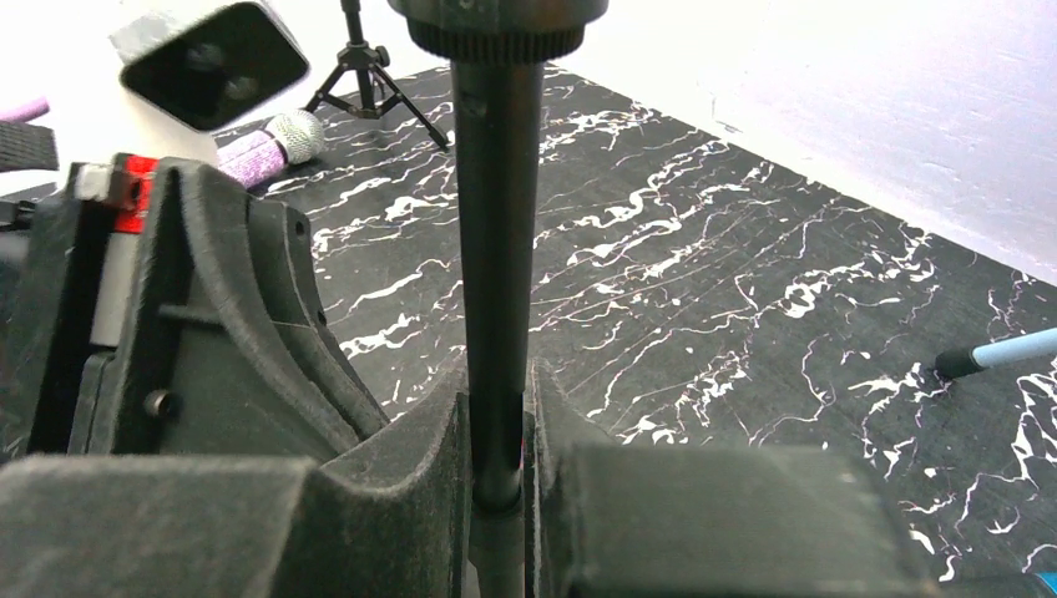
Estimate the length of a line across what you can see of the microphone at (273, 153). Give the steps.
True size ≈ 4.1 cm
Endpoints: (262, 130), (282, 170)
Size in pixels = sqrt((282 - 262)^2 + (170 - 130)^2) = 45 px
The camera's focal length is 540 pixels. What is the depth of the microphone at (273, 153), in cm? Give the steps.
Distance = focal length * true size / size in pixels = 540 * 4.1 / 45 = 49.2 cm
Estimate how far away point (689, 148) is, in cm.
58.8
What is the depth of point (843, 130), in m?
0.53
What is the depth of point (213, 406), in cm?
13.6
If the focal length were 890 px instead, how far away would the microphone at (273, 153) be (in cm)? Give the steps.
Distance = focal length * true size / size in pixels = 890 * 4.1 / 45 = 81.1 cm
